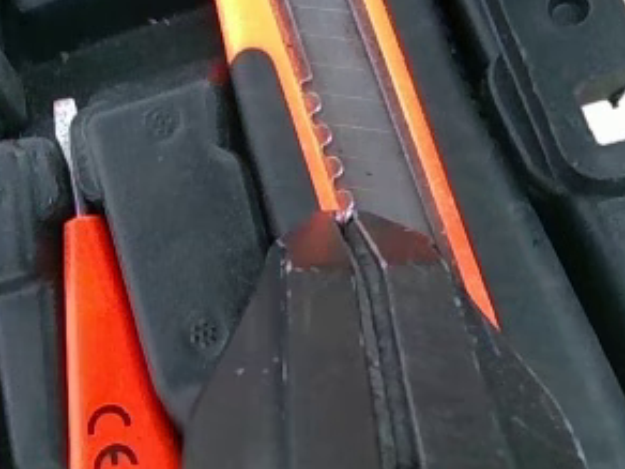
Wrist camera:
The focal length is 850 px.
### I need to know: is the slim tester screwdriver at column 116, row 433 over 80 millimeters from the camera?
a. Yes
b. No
a

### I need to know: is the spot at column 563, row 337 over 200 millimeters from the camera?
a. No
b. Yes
a

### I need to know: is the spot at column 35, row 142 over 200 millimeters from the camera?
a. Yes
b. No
b

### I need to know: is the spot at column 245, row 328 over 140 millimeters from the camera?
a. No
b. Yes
a

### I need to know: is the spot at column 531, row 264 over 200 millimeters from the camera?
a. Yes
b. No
b

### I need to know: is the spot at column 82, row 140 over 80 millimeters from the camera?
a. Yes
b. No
a

